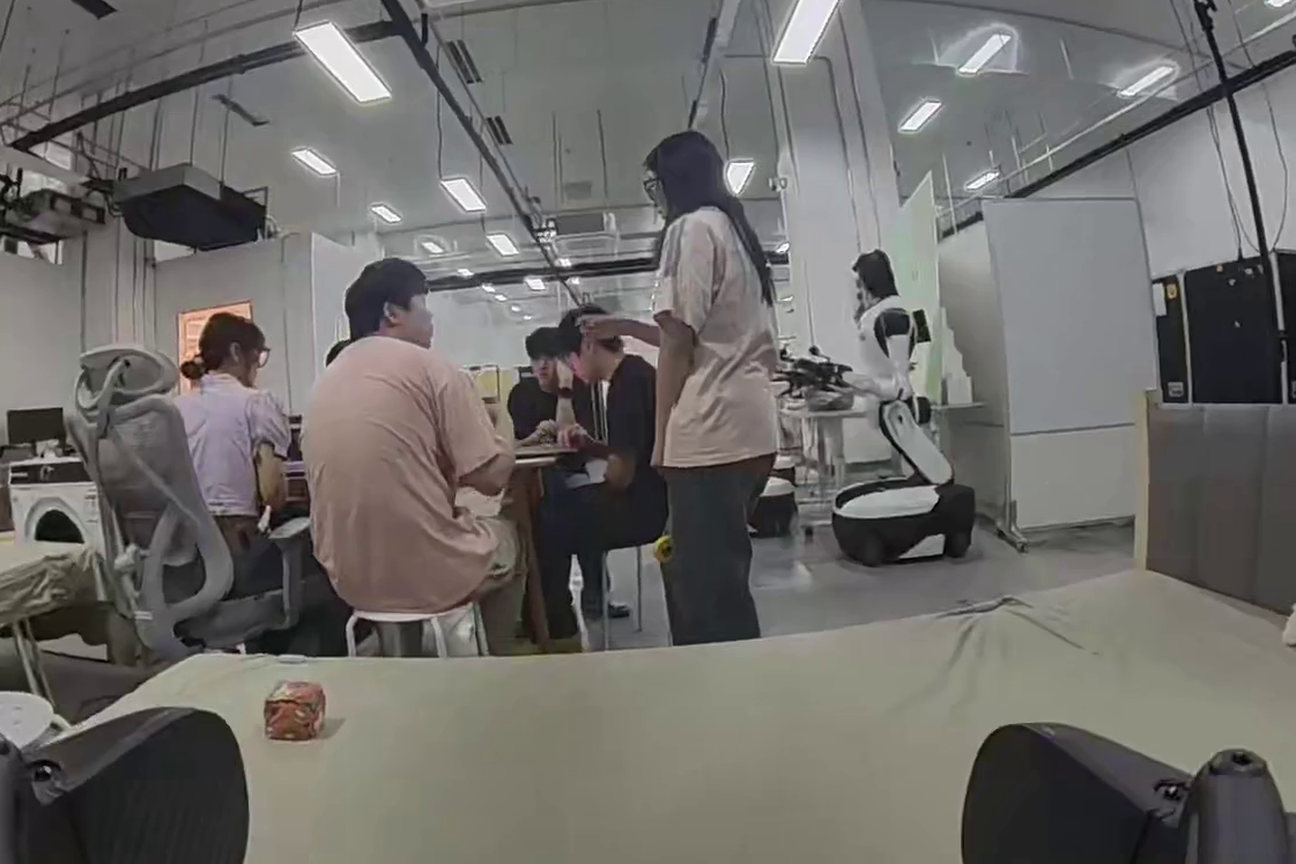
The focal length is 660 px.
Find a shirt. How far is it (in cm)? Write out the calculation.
Location: (392, 425)
Edges: (398, 611), (406, 342)
Size in pixels = √((406 - 398)² + (611 - 342)²) = 269 px
Physical size ≈ 62.8 cm
Depth = focal length × physical size / size in pixels = 660 × 62.8 / 269 = 154.1 cm
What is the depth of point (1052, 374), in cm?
282.9
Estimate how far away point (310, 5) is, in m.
3.987
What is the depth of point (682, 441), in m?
1.455
